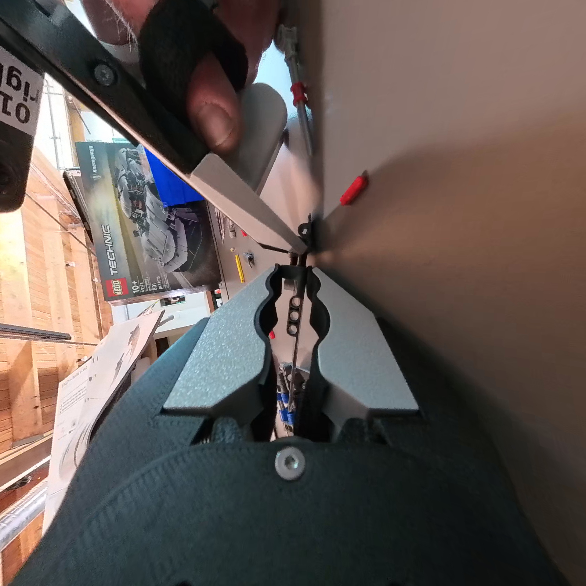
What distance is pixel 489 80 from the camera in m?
0.056

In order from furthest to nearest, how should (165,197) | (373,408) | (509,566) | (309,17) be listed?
(165,197) > (309,17) > (373,408) > (509,566)

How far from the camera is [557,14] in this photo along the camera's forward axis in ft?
0.149

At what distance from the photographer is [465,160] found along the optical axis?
0.209 feet

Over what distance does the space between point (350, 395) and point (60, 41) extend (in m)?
0.142

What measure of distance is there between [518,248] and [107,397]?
41.7cm

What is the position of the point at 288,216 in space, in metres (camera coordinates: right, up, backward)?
(-0.003, 0.054, -0.172)

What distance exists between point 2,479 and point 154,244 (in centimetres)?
344.1

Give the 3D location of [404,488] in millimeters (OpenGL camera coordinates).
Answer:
(21, -36, -46)

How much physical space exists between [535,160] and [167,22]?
115mm

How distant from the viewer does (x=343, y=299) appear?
0.103 metres

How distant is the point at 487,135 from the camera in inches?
2.30

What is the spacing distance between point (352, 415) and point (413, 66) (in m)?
0.101

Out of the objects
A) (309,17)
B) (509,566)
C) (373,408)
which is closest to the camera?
(509,566)

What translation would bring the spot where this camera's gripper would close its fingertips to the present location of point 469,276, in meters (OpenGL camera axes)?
(0.049, -0.011, 0.083)

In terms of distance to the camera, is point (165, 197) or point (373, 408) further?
point (165, 197)

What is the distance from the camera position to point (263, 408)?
7.7 centimetres

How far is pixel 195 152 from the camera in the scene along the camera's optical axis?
0.327 feet

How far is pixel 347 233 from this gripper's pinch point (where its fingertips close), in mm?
46

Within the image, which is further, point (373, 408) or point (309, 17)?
point (309, 17)

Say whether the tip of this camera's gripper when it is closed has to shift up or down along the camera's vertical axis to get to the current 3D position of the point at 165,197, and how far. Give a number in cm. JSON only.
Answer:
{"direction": "up", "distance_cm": 20.5}

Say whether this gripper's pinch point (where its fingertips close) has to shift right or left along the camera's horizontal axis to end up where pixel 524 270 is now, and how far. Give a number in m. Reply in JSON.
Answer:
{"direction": "right", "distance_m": 0.053}

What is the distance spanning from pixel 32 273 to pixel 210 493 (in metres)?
6.429

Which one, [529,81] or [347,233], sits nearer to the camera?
[529,81]

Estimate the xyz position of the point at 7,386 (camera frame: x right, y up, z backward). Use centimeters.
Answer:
(-394.2, -128.7, -339.4)

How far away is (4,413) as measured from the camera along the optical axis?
3267 millimetres

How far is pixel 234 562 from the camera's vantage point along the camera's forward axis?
38 millimetres
